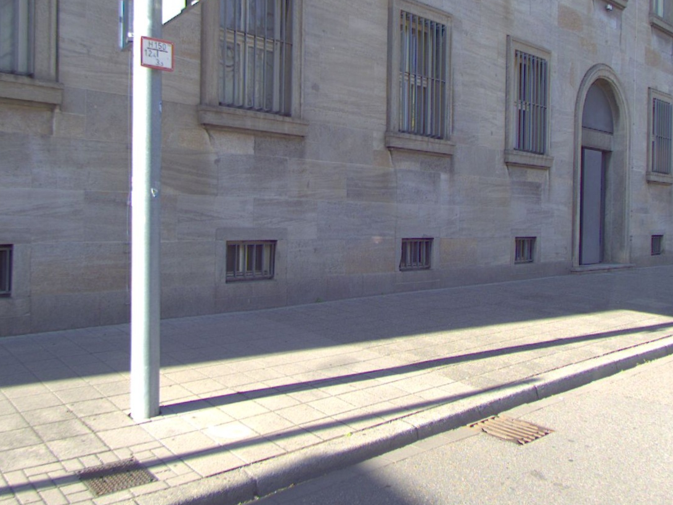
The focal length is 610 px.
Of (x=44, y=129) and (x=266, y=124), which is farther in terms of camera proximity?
(x=266, y=124)

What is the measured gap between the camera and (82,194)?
6.63 meters

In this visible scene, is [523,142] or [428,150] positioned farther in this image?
[523,142]

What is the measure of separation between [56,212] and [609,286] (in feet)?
31.0

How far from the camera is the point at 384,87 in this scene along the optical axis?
9.65 m

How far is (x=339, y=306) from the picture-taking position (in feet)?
27.8

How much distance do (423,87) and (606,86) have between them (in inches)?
266

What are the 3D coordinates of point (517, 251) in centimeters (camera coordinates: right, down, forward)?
(369, -3, 1258)

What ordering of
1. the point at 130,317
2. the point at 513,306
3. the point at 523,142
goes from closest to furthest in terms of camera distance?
the point at 130,317 < the point at 513,306 < the point at 523,142

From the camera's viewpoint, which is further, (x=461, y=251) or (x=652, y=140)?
(x=652, y=140)

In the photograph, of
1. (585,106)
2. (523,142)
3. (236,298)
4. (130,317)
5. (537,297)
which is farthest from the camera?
(585,106)

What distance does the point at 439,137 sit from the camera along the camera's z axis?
10392 millimetres

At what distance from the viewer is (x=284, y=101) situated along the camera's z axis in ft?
27.2

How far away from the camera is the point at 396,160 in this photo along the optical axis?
9.93 meters

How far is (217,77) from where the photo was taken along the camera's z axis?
7.61 metres

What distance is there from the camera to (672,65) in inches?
672

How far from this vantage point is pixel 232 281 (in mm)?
7977

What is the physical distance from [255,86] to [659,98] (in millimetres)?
12980

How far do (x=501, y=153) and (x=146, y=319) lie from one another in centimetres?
764

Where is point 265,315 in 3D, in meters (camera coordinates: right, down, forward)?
(-0.89, 0.75, 7.68)

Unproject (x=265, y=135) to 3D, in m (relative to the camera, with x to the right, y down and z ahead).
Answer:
(-0.96, -1.52, 8.19)

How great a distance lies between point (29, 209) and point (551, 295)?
7.98m

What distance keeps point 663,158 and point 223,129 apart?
45.2ft
